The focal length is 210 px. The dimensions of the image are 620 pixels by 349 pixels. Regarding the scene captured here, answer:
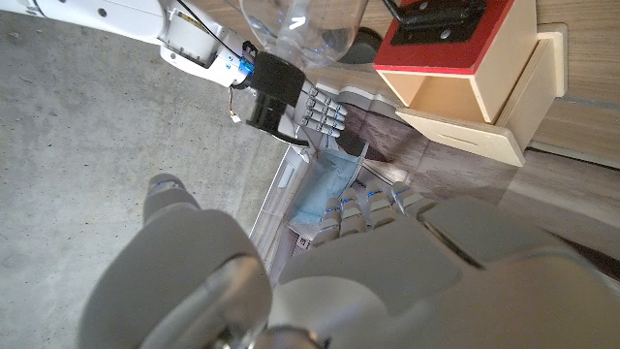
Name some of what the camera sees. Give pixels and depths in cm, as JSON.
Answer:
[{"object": "red drawer", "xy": [455, 48], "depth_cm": 19.6}, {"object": "box", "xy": [466, 97], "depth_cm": 28.0}]

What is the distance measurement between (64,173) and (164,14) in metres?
0.61

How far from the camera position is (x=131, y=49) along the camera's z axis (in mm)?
613

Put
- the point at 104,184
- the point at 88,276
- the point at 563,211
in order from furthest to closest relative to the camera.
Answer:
the point at 88,276 > the point at 104,184 > the point at 563,211

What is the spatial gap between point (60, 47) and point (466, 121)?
2.910 ft

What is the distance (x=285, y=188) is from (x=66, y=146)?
2.319 feet

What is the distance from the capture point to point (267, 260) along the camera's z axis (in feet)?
3.58

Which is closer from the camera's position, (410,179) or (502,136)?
(502,136)

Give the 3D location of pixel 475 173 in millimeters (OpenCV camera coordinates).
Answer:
(453, -31, 592)

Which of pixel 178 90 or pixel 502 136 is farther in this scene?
pixel 178 90

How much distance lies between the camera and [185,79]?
2.381 feet

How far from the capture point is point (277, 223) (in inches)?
41.55

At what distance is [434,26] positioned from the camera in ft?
0.70

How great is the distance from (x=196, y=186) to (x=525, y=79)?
981mm

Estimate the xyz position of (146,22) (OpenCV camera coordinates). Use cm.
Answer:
(-24.5, -22.3, 32.0)

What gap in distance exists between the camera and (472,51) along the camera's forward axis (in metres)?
0.18

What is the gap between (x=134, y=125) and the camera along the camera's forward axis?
68.3 centimetres

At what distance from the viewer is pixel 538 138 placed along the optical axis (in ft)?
1.66
